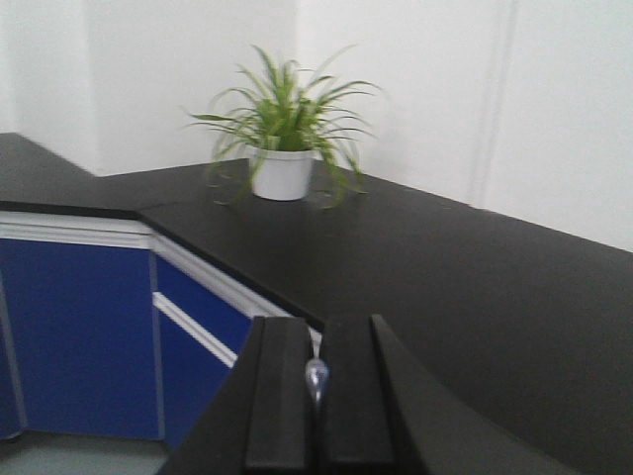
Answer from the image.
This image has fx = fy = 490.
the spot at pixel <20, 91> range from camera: 160.6 centimeters.
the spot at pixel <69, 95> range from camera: 130.0 centimeters.
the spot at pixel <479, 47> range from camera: 118.5 centimeters.
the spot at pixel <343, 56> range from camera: 148.7 centimeters.
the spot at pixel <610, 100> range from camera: 101.4 centimeters.
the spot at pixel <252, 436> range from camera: 7.8 centimeters.
